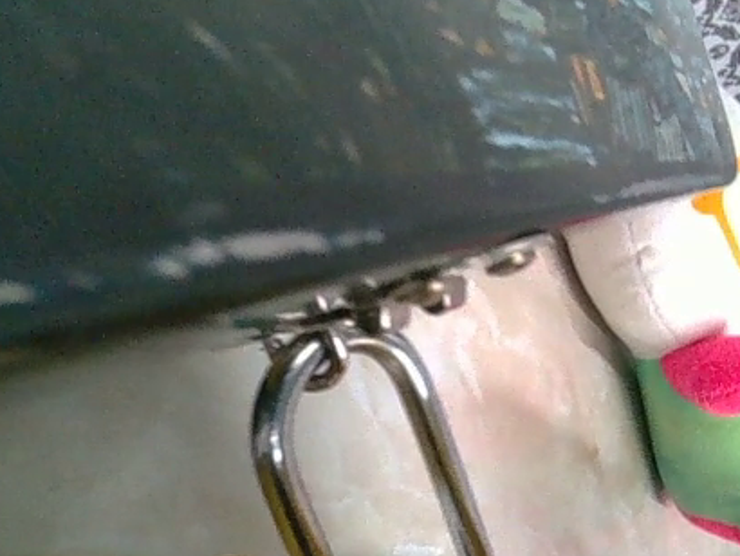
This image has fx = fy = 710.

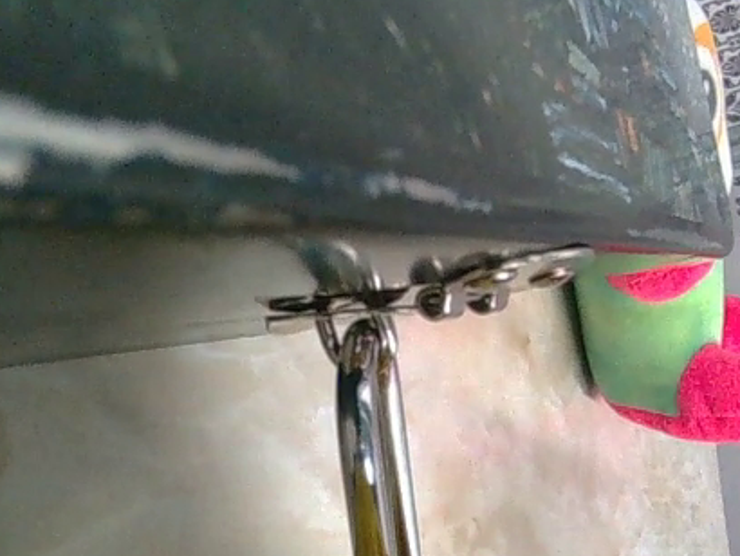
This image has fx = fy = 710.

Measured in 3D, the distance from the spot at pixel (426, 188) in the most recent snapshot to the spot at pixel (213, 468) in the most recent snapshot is 4.0 inches.
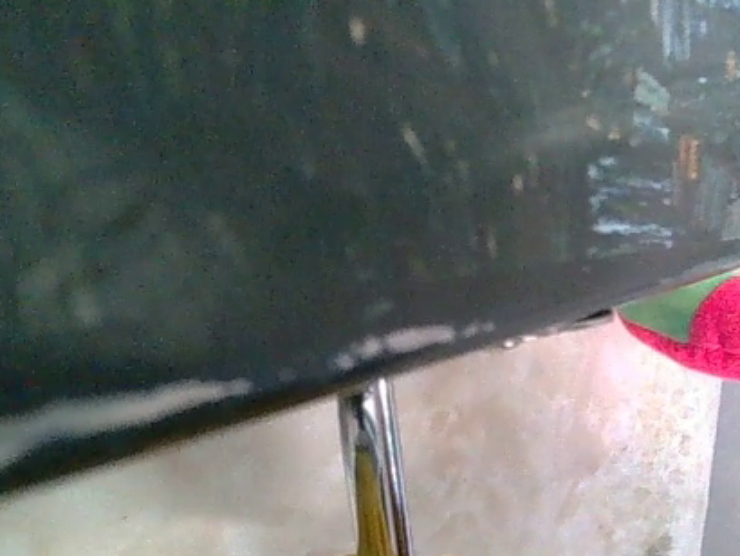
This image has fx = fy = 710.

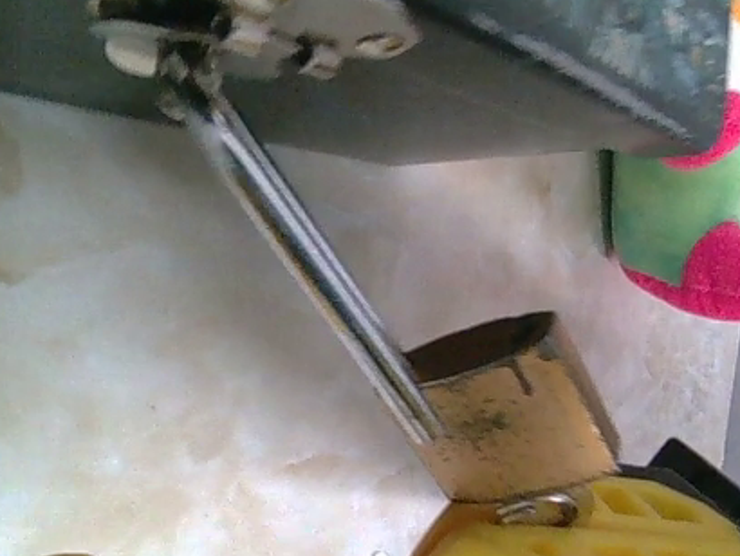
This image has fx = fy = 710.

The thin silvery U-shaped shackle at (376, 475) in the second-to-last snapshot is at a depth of 2.9 inches.
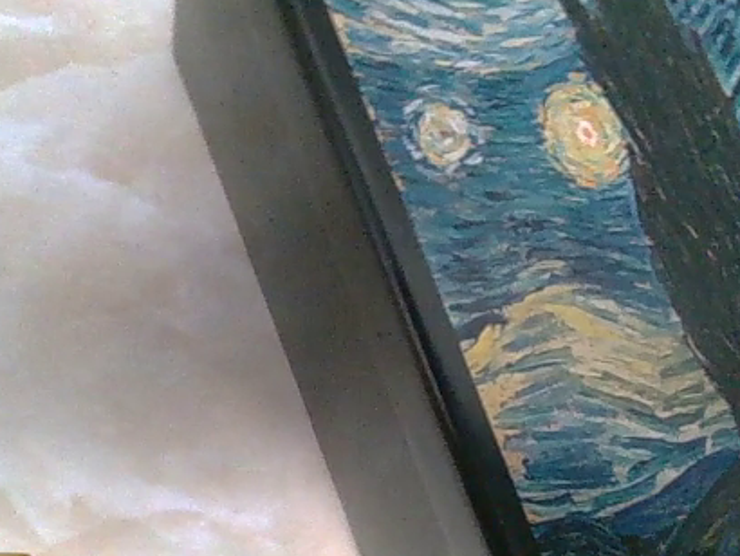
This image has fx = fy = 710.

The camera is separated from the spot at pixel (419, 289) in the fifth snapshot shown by 3.4 inches.
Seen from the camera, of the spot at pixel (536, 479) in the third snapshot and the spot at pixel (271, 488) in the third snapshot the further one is the spot at pixel (536, 479) in the third snapshot.
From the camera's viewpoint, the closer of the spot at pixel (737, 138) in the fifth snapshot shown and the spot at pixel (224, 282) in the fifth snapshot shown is the spot at pixel (737, 138) in the fifth snapshot shown.
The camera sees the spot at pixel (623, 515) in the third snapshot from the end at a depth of 14.0 inches.
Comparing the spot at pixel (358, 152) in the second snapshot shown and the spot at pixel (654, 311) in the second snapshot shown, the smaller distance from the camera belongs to the spot at pixel (358, 152) in the second snapshot shown.
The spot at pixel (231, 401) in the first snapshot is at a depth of 5.4 inches.
